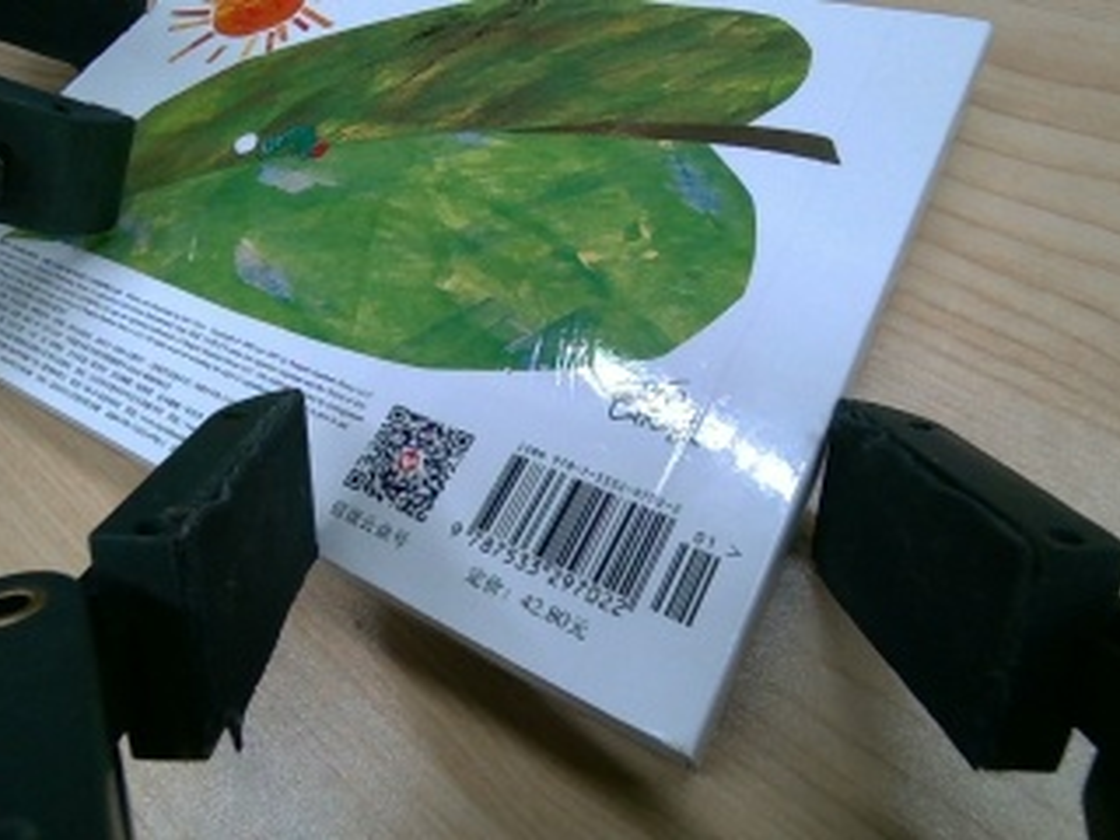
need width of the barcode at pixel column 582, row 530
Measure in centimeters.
1.0 cm, roughly.
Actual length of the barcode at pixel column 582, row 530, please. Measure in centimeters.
2.2 cm.
